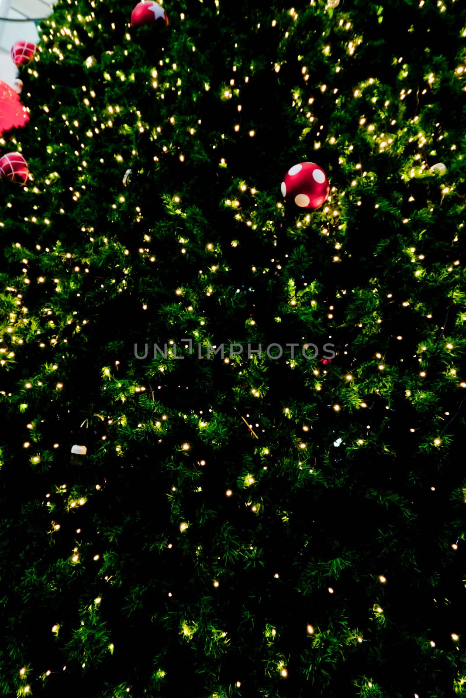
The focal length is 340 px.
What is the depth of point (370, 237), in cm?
124.9
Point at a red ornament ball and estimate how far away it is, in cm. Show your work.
Position in the image: (306, 185)
Edges: (286, 172), (326, 198)
Size in pixels = sqrt((326 - 286)^2 + (198 - 172)^2) = 48 px
True size ≈ 15.0 cm
Distance = focal length * true size / size in pixels = 340 * 15.0 / 48 = 106.2 cm
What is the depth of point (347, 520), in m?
1.01
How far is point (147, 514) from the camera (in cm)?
104.8
